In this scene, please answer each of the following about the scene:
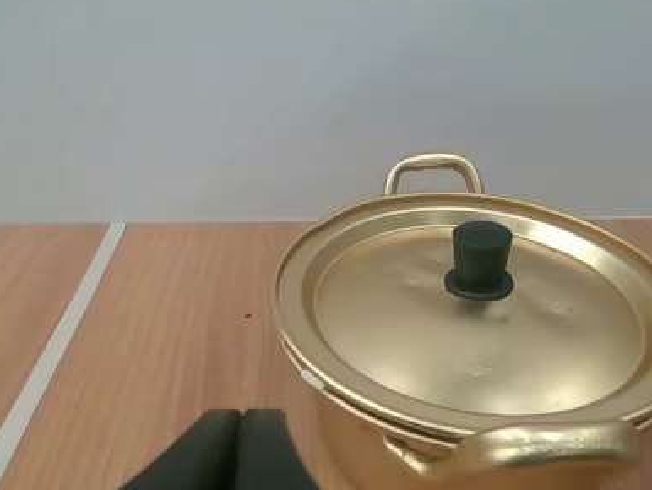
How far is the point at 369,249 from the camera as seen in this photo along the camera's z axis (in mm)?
313

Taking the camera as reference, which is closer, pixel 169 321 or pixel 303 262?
pixel 303 262

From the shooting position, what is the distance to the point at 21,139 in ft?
1.48

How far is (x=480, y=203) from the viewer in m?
0.34

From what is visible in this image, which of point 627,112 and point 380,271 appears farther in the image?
point 627,112

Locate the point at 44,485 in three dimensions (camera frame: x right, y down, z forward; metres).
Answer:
(-0.120, 0.103, 0.274)

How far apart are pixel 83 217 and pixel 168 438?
241 millimetres

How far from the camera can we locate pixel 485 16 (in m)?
0.41

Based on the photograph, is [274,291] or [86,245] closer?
[274,291]

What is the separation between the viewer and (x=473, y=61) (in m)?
0.42

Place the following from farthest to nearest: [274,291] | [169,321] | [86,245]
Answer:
[86,245] > [169,321] > [274,291]

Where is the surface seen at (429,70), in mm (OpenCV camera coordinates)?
(66, -112, 426)

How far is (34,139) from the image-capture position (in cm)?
45.1

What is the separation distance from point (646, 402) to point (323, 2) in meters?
0.29

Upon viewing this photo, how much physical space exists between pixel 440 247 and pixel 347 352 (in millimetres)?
86

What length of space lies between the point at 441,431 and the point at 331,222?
5.38 inches

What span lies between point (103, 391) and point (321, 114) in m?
0.23

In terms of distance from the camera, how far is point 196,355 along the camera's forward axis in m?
0.35

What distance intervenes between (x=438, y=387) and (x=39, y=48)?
0.34 meters

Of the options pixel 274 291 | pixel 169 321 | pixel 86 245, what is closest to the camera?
pixel 274 291

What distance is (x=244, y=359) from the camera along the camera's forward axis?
0.35 m

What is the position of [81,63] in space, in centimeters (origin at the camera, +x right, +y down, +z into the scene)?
(-15.7, -11.7, 42.3)

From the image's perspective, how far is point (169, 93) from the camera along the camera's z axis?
435 mm
